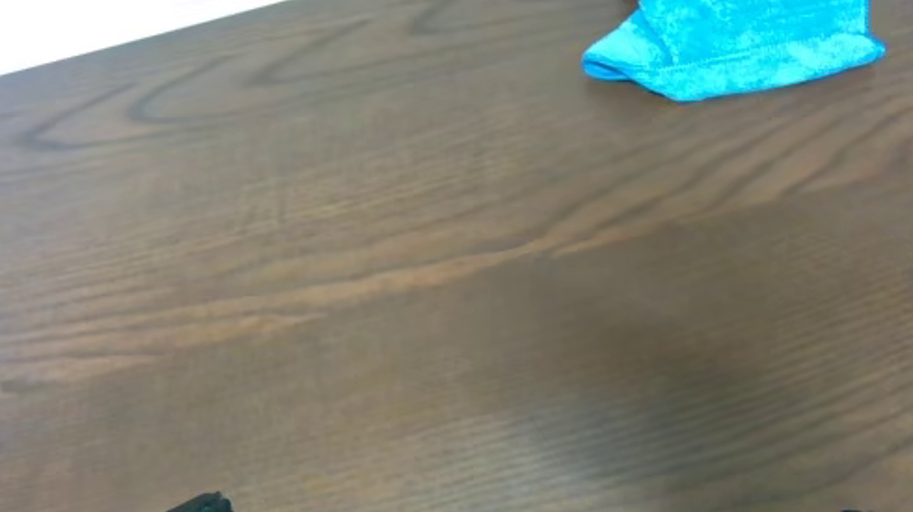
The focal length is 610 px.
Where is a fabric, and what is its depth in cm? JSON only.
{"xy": [701, 47], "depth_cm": 40.7}
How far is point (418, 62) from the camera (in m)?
0.469
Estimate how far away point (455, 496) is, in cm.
29.9
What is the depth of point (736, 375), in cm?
31.0
